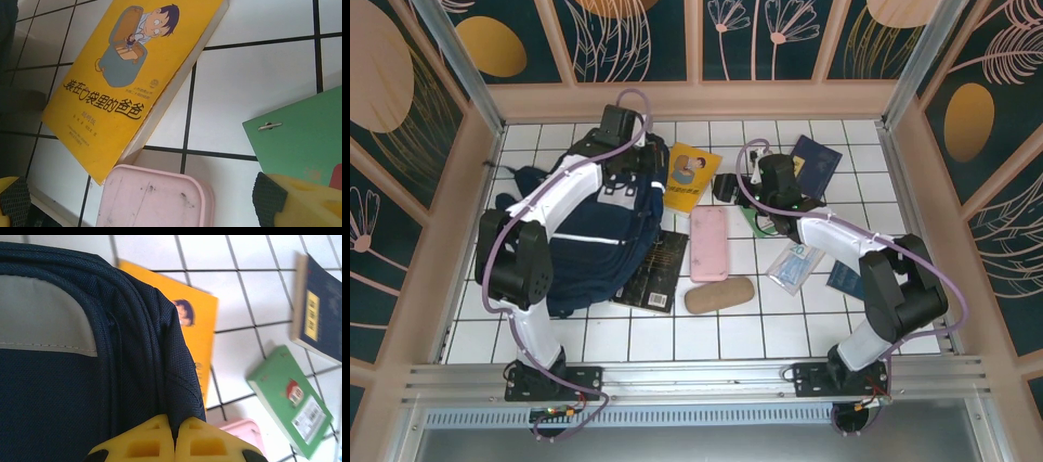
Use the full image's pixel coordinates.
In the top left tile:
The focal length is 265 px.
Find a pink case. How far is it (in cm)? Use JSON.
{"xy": [152, 210], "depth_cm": 19.5}
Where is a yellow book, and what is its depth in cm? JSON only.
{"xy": [128, 72], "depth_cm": 27.3}
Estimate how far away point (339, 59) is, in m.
0.194
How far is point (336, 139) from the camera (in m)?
0.164
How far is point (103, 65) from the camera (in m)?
0.299
